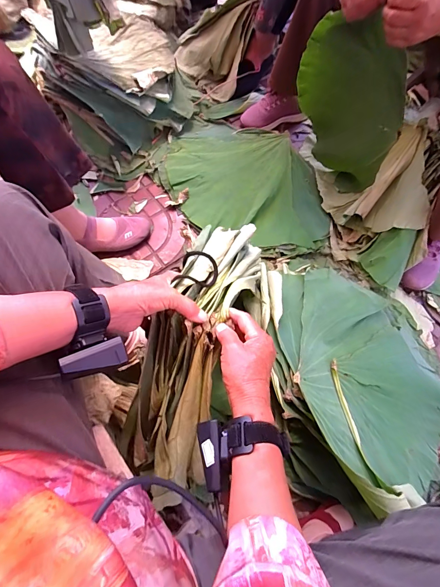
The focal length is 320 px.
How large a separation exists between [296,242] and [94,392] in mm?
548

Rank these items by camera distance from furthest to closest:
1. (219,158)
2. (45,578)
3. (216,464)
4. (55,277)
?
(219,158) → (55,277) → (216,464) → (45,578)

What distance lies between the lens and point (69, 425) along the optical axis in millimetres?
349

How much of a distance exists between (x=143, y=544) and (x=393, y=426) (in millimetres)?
512

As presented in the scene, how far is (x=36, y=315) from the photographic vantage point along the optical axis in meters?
0.312

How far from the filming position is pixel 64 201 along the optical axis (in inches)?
24.85

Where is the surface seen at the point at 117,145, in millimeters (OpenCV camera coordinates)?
(-300, -432, 924)

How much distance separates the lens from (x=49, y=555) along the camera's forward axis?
18.3 cm

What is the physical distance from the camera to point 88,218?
2.489ft

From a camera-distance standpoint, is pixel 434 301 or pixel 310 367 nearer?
pixel 310 367

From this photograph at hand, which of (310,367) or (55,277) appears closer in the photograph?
(55,277)

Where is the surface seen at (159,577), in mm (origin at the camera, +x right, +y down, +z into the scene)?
(-41, 195, 226)

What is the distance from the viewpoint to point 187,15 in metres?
1.071

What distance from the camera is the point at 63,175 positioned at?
61.2 cm

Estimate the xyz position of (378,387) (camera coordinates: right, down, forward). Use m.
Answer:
(0.301, 0.177, 0.606)

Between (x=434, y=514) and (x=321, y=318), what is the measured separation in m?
0.366

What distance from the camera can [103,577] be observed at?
0.608 feet

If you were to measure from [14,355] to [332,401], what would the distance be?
0.483 meters

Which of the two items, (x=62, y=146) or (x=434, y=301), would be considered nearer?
(x=62, y=146)

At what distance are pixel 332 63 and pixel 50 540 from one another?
0.856 metres

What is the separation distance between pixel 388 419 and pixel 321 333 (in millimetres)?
191

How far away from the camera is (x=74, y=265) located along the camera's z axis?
0.428 metres

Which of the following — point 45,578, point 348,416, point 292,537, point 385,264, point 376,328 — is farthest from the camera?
point 385,264
